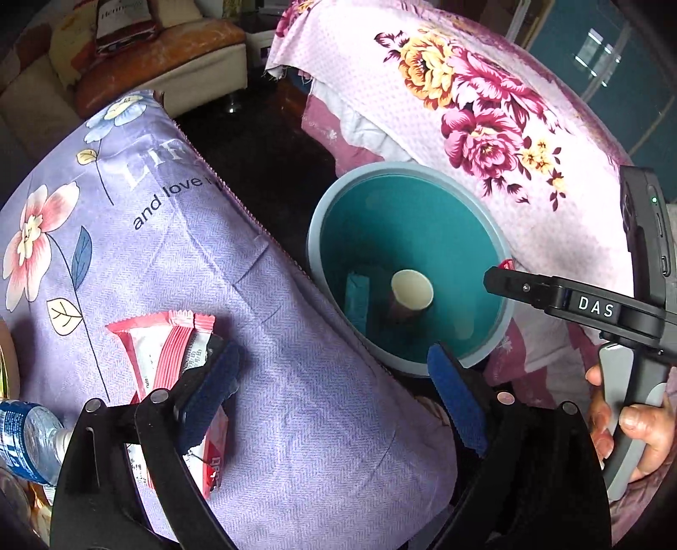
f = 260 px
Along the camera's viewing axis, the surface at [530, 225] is 11 inches out.
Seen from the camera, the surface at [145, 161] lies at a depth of 7 inches.
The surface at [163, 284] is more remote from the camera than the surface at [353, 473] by 1 inch.
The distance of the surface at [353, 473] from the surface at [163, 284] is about 6 inches.
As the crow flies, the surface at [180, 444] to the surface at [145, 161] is 9 inches.
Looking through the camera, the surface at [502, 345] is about 18 inches away.
